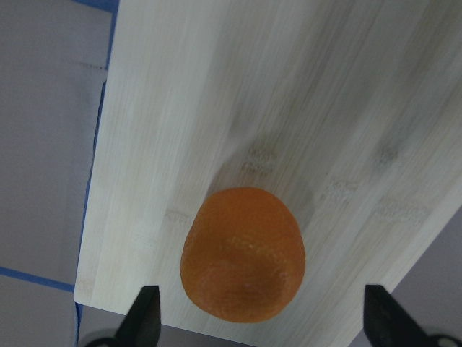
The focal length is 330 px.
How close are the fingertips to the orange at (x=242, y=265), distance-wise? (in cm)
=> 1.6 centimetres.
